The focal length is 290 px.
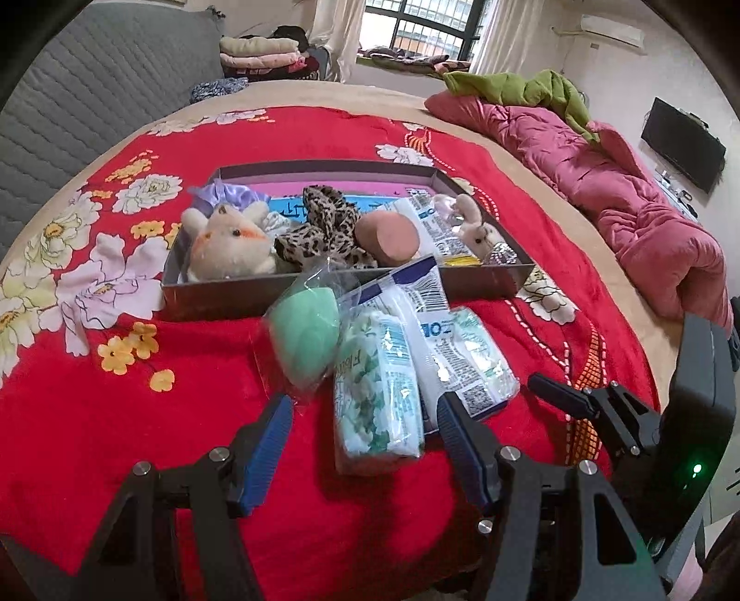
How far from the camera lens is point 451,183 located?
33.7 centimetres

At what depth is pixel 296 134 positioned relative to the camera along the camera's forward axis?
0.427 metres

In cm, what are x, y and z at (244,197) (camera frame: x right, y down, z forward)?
(-9.3, -9.6, 18.6)

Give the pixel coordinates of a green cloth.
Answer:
(522,87)

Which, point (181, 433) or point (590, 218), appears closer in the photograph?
point (181, 433)

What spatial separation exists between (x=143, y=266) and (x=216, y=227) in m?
0.116

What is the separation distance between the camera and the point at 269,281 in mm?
166

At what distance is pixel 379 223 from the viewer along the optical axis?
19.2 centimetres

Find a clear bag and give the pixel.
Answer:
(303,339)

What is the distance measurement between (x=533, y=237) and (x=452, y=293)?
239mm

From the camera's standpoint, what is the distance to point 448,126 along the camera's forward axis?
0.790 meters

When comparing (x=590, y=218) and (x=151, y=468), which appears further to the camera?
(x=590, y=218)

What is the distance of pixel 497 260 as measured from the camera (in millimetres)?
227

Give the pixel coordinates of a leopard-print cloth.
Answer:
(323, 226)

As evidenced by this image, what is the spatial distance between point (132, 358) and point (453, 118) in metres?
1.180

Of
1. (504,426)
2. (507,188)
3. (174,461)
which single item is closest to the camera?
(174,461)

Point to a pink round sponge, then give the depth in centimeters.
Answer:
(392, 235), 19.5 centimeters

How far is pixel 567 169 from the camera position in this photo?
60.2 centimetres

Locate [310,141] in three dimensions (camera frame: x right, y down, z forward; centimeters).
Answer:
(-9.8, -31.8, 41.6)

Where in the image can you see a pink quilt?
[614,185]

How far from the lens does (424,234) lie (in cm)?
22.6

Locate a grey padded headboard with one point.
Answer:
[93,92]

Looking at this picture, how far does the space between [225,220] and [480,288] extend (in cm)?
20.2
